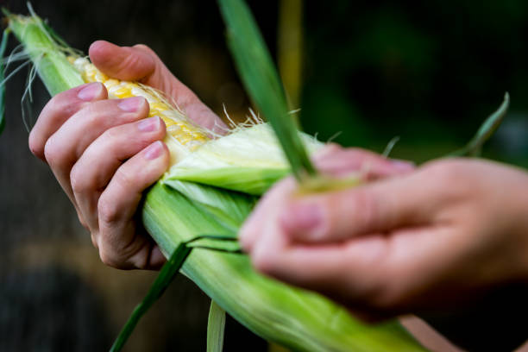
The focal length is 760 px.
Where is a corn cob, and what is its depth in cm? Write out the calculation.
Location: (157, 105)
Edges: (71, 55), (200, 145)
Size in pixels = sqrt((200 - 71)^2 + (145 - 55)^2) = 157 px
Real size ≈ 8.5 cm
Distance from the camera = focal length * real size / size in pixels = 760 * 8.5 / 157 = 41.1 cm
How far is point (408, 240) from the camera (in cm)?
23.6
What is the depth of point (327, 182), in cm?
23.9
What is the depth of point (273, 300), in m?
0.289
